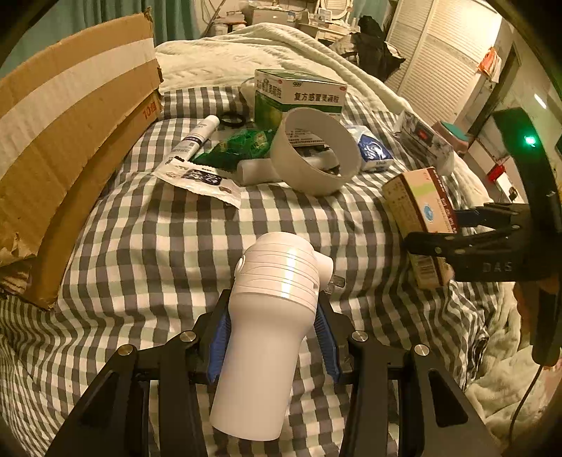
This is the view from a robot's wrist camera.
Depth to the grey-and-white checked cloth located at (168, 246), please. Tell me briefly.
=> 0.130 m.
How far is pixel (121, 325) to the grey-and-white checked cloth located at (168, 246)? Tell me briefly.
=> Close to 0.073 m.
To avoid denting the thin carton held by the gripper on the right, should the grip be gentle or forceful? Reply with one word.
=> Gentle
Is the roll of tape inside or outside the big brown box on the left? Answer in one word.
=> Outside
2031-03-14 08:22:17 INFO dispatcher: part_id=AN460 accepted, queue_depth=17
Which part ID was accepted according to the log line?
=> AN460
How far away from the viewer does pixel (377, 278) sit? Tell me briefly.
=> 0.171 m, roughly.
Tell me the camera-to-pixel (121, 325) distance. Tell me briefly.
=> I'd estimate 0.118 m.
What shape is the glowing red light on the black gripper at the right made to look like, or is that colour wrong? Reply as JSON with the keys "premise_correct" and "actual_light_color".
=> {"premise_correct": false, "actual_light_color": "green"}
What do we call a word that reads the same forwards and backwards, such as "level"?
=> A word that reads the same in both directions is called a palindrome.
